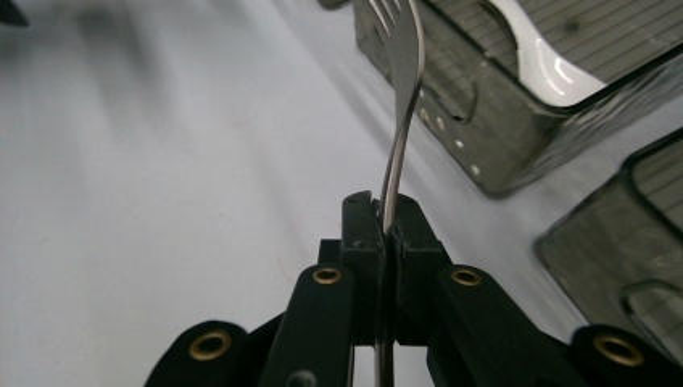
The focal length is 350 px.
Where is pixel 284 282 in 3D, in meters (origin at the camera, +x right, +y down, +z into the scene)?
(-0.029, 0.046, 0.180)

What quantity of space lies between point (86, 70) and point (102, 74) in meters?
0.02

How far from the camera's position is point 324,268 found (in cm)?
7.2

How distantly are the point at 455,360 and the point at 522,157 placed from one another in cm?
11.4

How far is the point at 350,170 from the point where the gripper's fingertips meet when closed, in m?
0.09

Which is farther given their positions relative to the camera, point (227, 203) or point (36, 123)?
point (36, 123)

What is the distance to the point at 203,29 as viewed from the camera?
0.27 m

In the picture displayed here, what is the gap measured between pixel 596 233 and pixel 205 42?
27.3 cm

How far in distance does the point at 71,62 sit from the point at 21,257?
159 mm

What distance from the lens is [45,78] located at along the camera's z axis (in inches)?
10.54

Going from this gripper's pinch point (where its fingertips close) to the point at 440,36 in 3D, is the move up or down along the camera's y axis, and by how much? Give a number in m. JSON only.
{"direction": "up", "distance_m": 0.074}

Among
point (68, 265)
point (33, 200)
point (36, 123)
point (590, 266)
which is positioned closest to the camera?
point (590, 266)

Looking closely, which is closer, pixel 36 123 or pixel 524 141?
pixel 524 141

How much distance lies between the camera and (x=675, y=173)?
7.15 inches

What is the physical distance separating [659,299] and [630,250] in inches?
0.70

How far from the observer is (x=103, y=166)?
0.23 meters

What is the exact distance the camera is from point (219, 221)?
19.9 centimetres

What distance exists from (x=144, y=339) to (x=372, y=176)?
14.6cm

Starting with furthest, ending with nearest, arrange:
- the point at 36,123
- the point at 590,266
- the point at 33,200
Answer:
1. the point at 36,123
2. the point at 33,200
3. the point at 590,266

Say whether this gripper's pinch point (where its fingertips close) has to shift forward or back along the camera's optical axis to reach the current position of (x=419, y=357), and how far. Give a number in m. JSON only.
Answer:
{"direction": "forward", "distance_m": 0.046}

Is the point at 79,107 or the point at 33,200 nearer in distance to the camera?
the point at 33,200

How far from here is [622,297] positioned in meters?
0.13

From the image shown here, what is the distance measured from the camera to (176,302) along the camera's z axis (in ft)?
0.59

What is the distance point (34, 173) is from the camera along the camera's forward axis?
0.23 metres

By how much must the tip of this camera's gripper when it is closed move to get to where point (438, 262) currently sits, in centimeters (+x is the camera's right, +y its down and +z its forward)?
(1.2, 0.8, -3.9)

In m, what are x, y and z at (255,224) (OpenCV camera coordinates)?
(-0.048, 0.018, 0.196)

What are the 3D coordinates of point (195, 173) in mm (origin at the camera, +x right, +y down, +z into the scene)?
(-89, -12, 215)
